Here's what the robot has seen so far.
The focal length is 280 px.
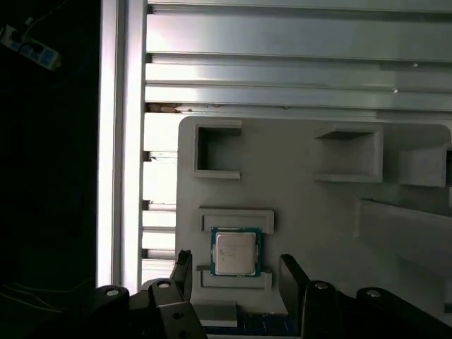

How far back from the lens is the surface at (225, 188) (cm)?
22.1cm
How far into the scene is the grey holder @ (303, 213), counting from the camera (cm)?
22.1cm
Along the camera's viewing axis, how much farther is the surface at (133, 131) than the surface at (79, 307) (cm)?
14.1cm
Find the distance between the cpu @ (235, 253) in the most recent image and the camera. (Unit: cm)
20.8cm
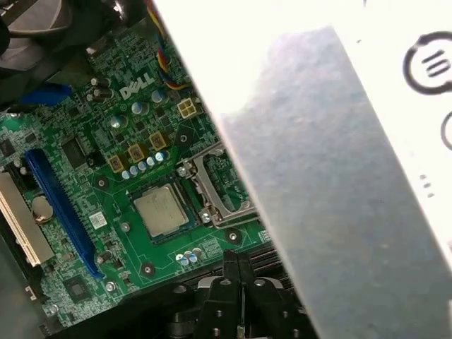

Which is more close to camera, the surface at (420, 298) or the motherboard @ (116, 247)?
the surface at (420, 298)
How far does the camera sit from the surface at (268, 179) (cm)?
3.8cm
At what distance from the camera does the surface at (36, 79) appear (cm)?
14.8cm
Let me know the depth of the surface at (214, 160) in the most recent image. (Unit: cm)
18.8cm
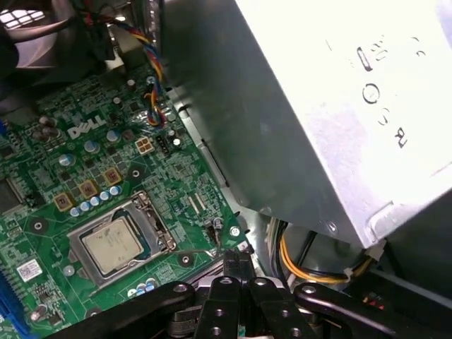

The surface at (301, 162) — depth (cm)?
9.4cm
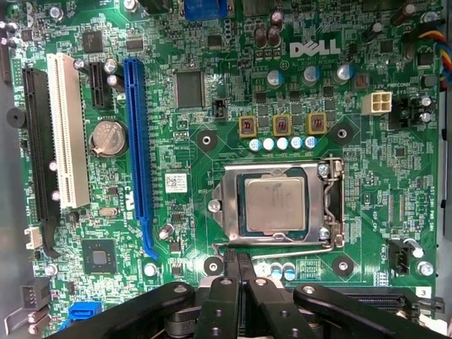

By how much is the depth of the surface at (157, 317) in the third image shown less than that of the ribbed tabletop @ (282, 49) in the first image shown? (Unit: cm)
13.6cm
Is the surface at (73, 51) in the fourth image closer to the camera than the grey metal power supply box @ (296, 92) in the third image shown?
no
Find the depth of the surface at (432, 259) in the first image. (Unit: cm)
14.2cm
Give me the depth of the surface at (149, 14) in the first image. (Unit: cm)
22.7cm
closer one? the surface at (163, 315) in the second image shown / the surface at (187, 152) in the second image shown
the surface at (163, 315) in the second image shown
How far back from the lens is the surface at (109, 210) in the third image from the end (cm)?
21.5cm
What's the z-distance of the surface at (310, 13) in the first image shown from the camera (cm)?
22.5cm
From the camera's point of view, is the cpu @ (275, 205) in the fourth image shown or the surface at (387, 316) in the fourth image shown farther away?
the cpu @ (275, 205) in the fourth image shown
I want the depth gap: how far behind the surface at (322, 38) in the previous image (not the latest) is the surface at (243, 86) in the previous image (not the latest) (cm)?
2.1cm
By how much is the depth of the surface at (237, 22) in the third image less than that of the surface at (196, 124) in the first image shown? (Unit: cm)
10.0cm
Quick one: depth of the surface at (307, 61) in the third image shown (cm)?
8.2cm
